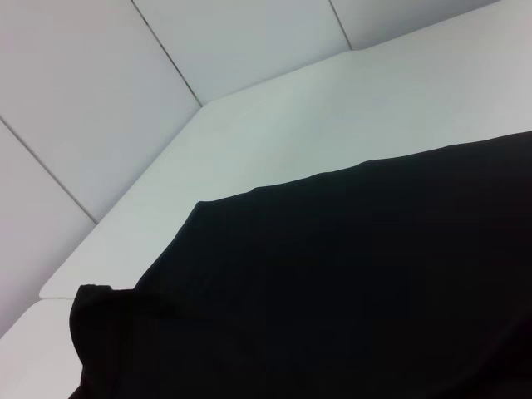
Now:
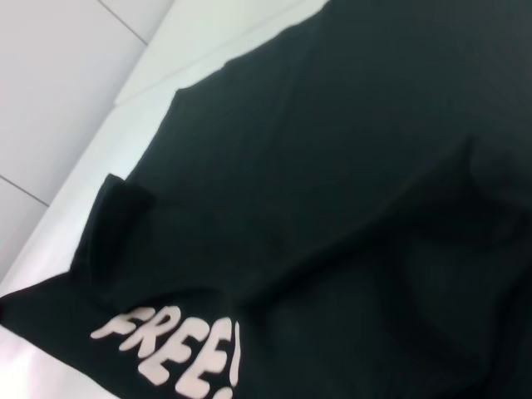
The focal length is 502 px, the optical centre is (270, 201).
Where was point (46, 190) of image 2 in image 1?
out of view
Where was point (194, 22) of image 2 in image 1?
[152, 228]
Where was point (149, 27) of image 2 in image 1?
[102, 201]
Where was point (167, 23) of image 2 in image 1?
[123, 205]
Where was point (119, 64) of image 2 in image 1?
[57, 242]
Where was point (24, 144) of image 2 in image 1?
out of view
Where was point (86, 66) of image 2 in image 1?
[15, 245]
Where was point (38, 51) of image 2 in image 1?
out of view
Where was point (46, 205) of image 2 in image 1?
out of view
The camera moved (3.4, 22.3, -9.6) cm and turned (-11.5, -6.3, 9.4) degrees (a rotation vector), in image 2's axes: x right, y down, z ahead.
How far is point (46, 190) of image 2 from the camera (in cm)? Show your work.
In image 1: out of view, so can't triangulate
Estimated depth ≈ 93.9 cm
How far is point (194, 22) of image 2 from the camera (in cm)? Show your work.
In image 1: (152, 228)
Lens distortion: small
With the camera's turn undone = (152, 228) rotated by (11.5, 6.3, -9.4) degrees = (206, 142)
Disparity in y = 142 - 22 = 120 px
Pixels from centre = 142 - 201 = -59 px
Depth = (focal length × move down - pixels from centre × move ahead) / disparity = (502 × 22.3 - (-59) × (-9.6)) / 120 = (11194.6 - 566.4) / 120 = 10628.2 / 120 = 88.6 cm
